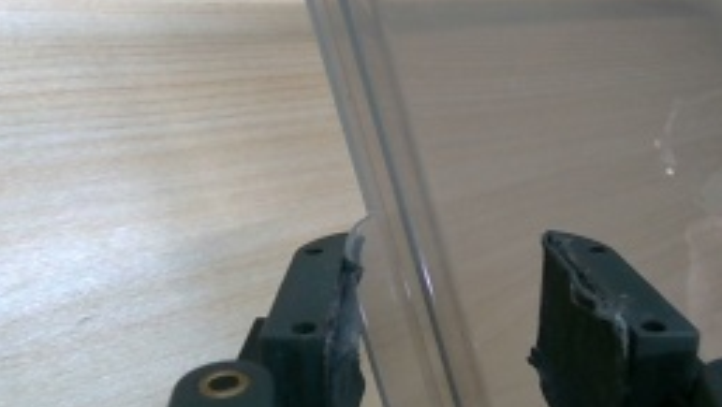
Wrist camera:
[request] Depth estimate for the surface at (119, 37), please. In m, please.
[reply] 0.139 m or so.
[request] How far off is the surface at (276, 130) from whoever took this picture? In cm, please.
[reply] 14.8 cm from the camera.
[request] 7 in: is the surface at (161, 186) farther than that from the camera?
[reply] nope
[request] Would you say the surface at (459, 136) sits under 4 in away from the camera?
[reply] nope
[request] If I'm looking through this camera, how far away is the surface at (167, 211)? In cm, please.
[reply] 12.6 cm.
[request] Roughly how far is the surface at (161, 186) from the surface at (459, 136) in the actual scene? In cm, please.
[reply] approx 9.1 cm
